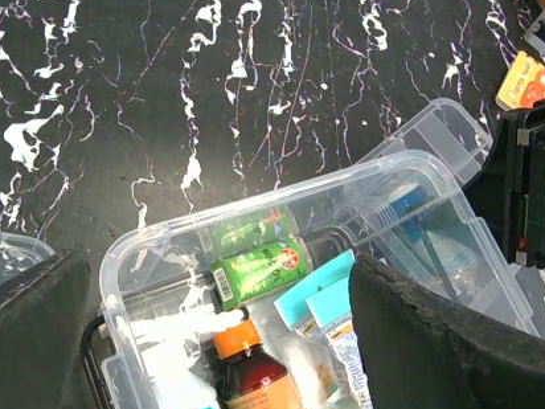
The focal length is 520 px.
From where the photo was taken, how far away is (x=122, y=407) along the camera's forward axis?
0.718 feet

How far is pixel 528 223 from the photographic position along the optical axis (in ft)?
1.069

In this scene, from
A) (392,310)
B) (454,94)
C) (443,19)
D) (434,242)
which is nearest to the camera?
(392,310)

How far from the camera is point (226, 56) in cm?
44.6

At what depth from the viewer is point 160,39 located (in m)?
0.429

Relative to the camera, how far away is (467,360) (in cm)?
8.1

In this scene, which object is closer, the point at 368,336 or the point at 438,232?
the point at 368,336

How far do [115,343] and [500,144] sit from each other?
259mm

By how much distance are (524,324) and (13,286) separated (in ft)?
0.898

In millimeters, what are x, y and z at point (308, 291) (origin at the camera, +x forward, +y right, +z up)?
(352, 24, -58)

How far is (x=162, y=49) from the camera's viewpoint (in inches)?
16.76

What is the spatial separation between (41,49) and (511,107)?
0.439 metres

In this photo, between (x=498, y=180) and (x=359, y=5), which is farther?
(x=359, y=5)

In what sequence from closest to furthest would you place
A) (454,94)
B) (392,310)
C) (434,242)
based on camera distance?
(392,310)
(434,242)
(454,94)

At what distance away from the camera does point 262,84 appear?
448 millimetres

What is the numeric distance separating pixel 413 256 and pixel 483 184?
0.217 feet

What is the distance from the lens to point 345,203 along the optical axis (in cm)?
34.2

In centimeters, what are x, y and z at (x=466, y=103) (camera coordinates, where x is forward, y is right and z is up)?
(52.3, 18.8, 9.8)

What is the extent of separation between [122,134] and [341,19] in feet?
0.830

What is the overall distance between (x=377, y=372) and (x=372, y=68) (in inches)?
16.40

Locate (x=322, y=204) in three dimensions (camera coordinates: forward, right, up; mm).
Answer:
(319, 29, 0)

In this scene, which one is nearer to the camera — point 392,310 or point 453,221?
point 392,310

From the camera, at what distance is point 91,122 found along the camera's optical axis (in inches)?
15.00
